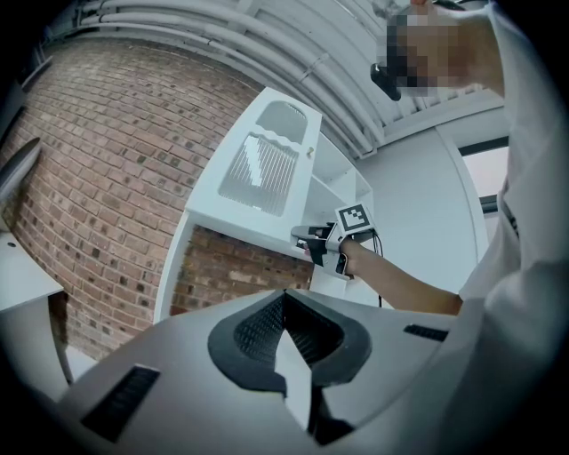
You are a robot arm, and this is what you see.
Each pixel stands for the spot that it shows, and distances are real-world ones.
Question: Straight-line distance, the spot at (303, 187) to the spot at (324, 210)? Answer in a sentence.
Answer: Going straight from the spot at (303, 187) to the spot at (324, 210) covers 42 cm.

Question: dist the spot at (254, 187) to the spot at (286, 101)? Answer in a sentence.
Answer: The distance of the spot at (254, 187) from the spot at (286, 101) is about 48 cm.

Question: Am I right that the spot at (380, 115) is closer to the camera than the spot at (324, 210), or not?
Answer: no

